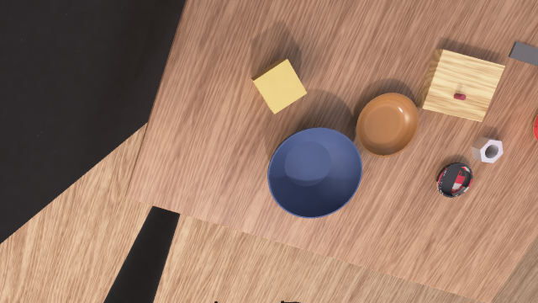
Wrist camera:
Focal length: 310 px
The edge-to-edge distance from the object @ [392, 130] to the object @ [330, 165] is 1.7 centimetres.
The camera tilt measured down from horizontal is 71°.
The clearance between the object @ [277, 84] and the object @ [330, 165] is 3.3 centimetres.
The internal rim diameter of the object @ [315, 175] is 11.5 centimetres.
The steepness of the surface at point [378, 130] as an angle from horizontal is 0°.
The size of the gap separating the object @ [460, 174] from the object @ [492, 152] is 1.5 centimetres.
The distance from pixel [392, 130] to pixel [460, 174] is 13.4 centimetres.
